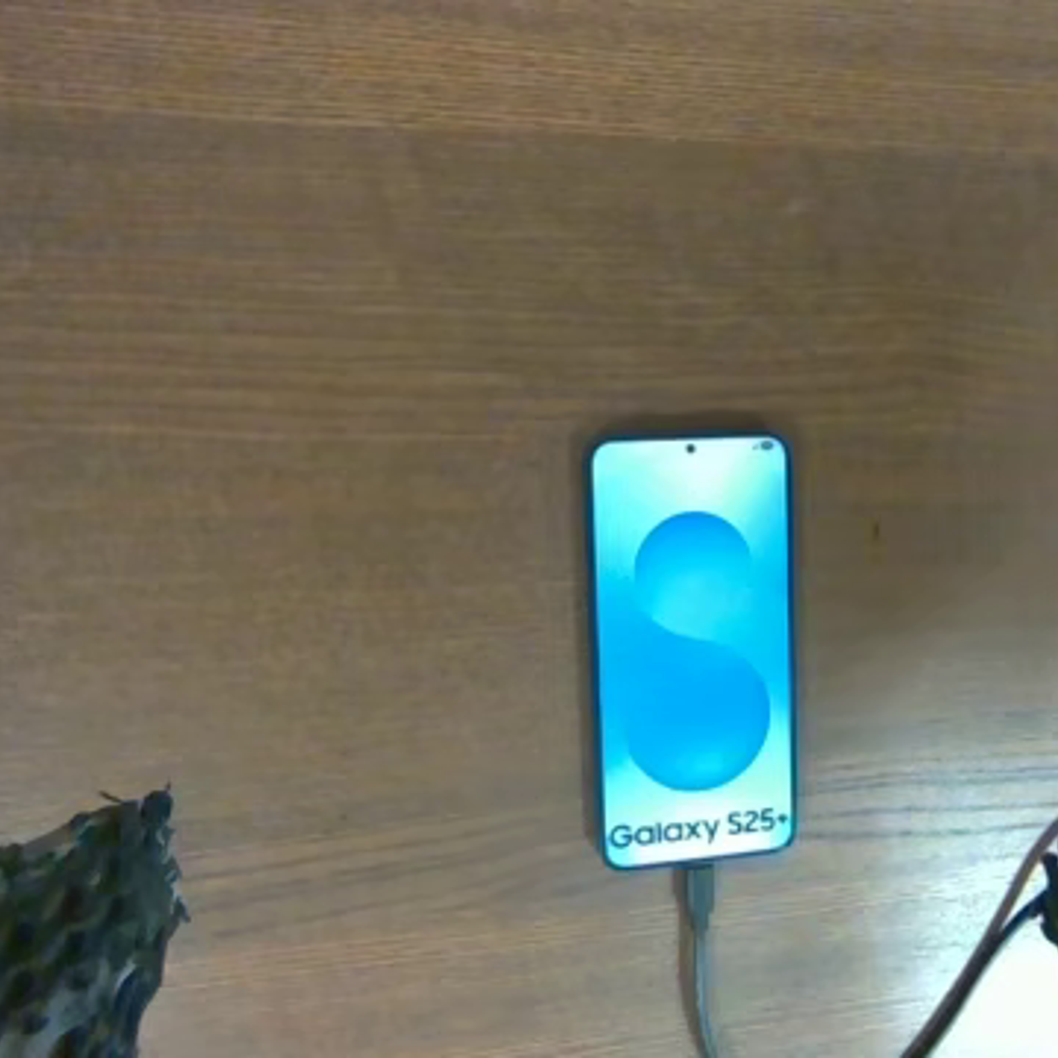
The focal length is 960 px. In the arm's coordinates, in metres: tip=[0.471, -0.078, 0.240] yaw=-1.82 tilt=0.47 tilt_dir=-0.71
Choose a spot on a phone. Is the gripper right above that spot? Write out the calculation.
Phone: pixel (692, 495)
Spot straight below the gripper: (472, 599)
Error right in the image ≈ 0.076 m
Error up in the image ≈ 0.037 m
Image right, in the arm's axes = (cos(yaw), sin(yaw)) = (cos(-1.82), sin(-1.82)) = (-0.247, -0.969)
Image up, in the arm's axes = (-sin(yaw), cos(yaw)) = (0.969, -0.247)
Move = error right × image right + error up × image up = 0.076 × (-0.247, -0.969) + 0.037 × (0.969, -0.247) = (0.017, -0.083) m
Goal = tip + move = (0.471, -0.078) + (0.017, -0.083) = (0.488, -0.161) m
Distance to move = √(0.017² + (-0.083)²) = 0.085 m
Lined up (within 0.02 m)? 0.085 ≥ 0.02, so no
